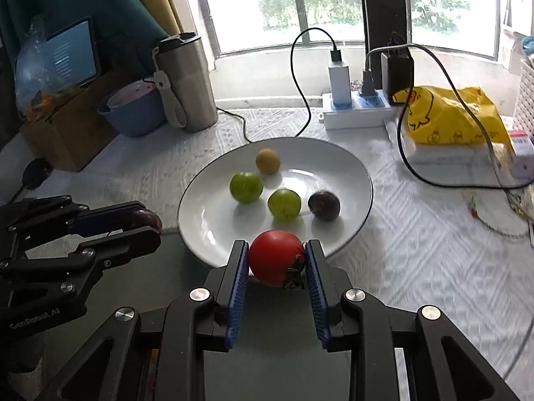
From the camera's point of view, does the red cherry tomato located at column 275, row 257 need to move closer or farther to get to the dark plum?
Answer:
farther
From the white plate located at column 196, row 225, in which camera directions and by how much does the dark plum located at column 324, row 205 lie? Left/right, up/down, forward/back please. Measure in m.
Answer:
right 0.113m, up 0.021m, back 0.020m
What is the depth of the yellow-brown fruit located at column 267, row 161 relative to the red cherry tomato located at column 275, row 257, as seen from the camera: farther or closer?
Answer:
farther
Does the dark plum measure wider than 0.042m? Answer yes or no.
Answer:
no
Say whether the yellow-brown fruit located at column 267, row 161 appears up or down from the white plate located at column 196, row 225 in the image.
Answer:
up
